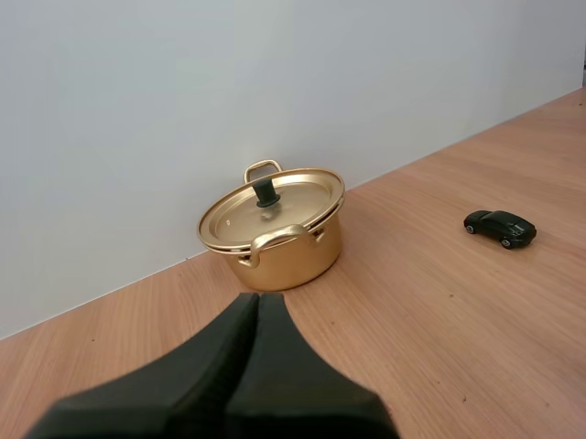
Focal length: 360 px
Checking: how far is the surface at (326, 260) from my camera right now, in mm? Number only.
370
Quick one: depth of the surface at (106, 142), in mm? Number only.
410
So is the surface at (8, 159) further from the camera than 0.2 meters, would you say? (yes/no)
yes
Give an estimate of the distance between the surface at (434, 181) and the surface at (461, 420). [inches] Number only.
13.2
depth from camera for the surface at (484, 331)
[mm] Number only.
263
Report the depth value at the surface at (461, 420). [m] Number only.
0.214
